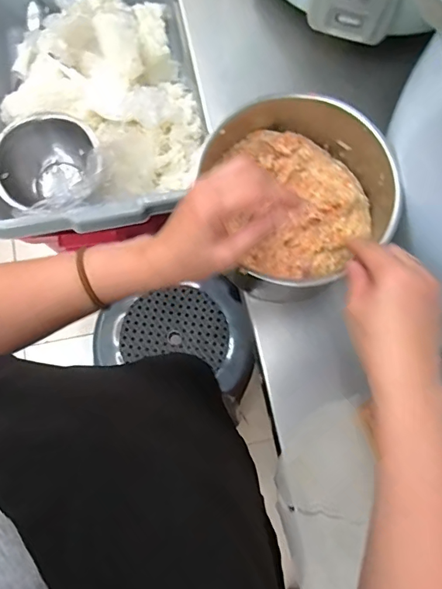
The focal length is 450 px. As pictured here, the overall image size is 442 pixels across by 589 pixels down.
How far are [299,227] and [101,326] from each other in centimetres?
52.5

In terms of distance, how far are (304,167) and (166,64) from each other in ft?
1.640

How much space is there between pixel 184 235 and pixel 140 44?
613mm

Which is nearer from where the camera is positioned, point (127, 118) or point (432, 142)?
point (432, 142)

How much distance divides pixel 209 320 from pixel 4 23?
697 mm

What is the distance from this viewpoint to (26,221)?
65.6cm

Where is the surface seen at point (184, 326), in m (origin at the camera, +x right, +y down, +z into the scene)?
(-0.072, 0.064, 0.892)

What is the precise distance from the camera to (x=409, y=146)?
427 millimetres

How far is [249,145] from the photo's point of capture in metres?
0.487

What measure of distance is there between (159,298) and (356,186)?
1.671 feet

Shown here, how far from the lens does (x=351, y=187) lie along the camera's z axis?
0.469 m

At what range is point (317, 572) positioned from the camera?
0.462 metres

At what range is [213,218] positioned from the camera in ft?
1.063

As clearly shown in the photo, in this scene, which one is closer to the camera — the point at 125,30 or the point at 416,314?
the point at 416,314

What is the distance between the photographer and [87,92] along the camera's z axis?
81.1 cm

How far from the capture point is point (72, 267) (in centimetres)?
36.0

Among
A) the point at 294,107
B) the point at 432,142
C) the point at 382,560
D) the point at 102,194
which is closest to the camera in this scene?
the point at 382,560

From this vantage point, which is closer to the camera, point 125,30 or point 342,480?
point 342,480

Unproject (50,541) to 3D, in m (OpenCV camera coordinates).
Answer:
(-0.063, 0.092, 0.167)

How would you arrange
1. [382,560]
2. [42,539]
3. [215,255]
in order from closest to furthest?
[42,539], [382,560], [215,255]

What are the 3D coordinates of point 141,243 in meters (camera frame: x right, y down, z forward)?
(-0.064, -0.041, 0.366)

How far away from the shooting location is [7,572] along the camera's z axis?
0.160 metres

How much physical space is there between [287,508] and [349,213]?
321mm
